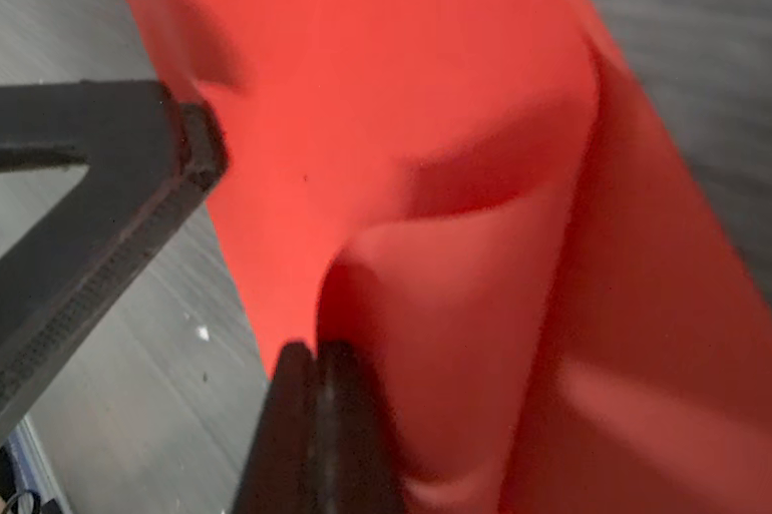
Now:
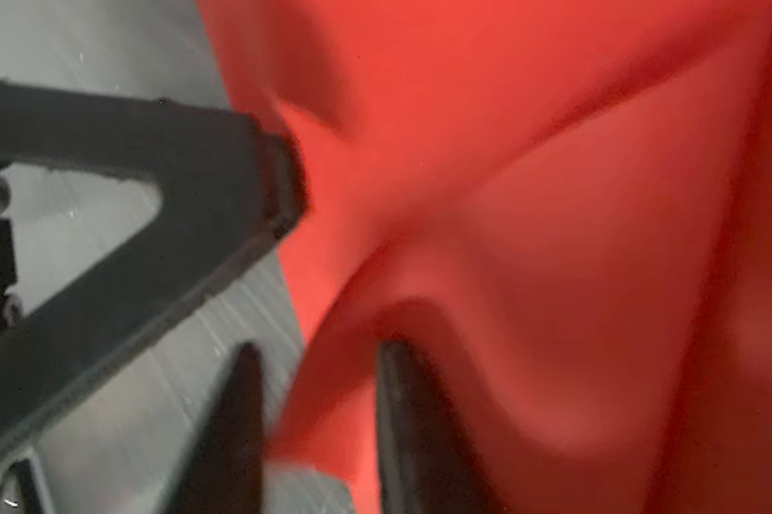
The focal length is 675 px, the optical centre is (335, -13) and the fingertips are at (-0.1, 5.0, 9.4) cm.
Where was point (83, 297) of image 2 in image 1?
[33, 247]
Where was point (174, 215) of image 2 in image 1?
[100, 169]
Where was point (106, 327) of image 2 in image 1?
[56, 269]
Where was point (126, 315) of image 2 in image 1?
[72, 257]
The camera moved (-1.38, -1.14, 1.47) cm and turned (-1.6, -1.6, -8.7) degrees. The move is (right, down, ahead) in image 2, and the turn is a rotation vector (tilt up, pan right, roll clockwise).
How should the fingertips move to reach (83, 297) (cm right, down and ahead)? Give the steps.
Match in image 1: (33, 247)
Lens distortion: small
Without the rotation = (33, 247) rotated by (1.6, 1.6, 8.7) degrees = (24, 177)
Parallax in y = 177 - 297 = -120 px
Pixels from centre = 177 - (-13) = 190 px
Depth = (focal length · move down - pixels from centre · move ahead) / parallax = (675 · (-1.14) - 190 · 1.47) / (-120) = (-769.5 - 279.3) / (-120) = -1048.8 / (-120) = 8.7 cm
Right of the camera ≈ -3.3 cm
Down from the camera ≈ 3.8 cm
From the fingertips = (right, down, depth) - fingertips = (-3.3, 3.8, 8.7) - (-0.1, 5.0, 9.4) = (-3.2, -1.2, -0.7) cm
Between the fingers? maybe
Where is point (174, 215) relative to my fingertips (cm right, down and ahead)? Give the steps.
Match in image 1: (100, 169)
Lens distortion: small
Without the rotation = (100, 169) rotated by (1.6, 1.6, 8.7) degrees = (99, 112)
Parallax in y = 112 - 215 = -103 px
Pixels from centre = 112 - (-13) = 125 px
Depth = (focal length · move down - pixels from centre · move ahead) / parallax = (675 · (-1.14) - 125 · 1.47) / (-103) = (-769.5 - 183.75) / (-103) = -953.25 / (-103) = 9.3 cm
Right of the camera ≈ -2.2 cm
Down from the camera ≈ 2.9 cm
From the fingertips = (right, down, depth) - fingertips = (-2.2, 2.9, 9.3) - (-0.1, 5.0, 9.4) = (-2.1, -2.1, -0.1) cm
Between the fingers? no
